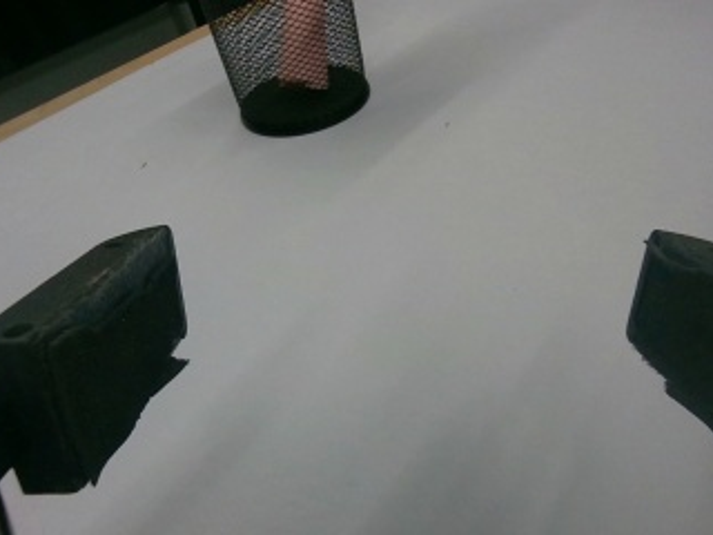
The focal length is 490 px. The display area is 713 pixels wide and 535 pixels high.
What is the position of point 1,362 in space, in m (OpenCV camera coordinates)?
(-0.045, 0.012, 0.062)

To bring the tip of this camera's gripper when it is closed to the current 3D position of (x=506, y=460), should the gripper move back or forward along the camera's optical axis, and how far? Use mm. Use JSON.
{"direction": "forward", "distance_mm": 25}

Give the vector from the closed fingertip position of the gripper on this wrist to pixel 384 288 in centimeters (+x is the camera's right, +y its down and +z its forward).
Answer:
(0.3, 1.3, 7.8)

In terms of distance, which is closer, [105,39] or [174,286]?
[174,286]

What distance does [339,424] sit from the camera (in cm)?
14.9

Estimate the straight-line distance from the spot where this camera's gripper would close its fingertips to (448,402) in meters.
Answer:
0.064

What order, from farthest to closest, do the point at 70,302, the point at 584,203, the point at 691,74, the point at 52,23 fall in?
the point at 52,23 → the point at 691,74 → the point at 584,203 → the point at 70,302

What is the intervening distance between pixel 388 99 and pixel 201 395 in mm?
209

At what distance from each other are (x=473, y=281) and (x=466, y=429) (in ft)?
0.193

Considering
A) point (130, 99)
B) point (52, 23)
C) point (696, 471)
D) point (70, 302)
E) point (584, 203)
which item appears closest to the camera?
point (70, 302)

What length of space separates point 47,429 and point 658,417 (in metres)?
0.144

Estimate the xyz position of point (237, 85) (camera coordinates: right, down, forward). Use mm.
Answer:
(-69, -106, 284)

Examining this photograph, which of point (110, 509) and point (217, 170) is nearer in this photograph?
point (110, 509)

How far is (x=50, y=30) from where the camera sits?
4.933ft

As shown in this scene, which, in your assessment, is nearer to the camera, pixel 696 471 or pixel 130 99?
pixel 696 471

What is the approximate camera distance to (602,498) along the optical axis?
12.1 cm

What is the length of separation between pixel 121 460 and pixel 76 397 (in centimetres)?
10.5

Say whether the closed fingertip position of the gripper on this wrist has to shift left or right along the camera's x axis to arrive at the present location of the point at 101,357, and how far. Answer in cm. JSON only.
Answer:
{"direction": "left", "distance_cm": 4.5}

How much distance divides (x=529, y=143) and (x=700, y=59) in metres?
0.127

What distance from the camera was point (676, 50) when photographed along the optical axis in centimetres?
27.8

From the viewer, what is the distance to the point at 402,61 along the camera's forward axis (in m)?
0.333

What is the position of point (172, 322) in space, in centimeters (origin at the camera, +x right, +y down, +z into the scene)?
(-3.3, 1.0, 8.9)

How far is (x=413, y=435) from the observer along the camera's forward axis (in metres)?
0.142

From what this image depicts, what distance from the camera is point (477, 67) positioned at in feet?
1.002

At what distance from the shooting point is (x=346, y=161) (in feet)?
0.834

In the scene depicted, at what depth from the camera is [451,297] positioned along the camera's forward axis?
0.581 feet
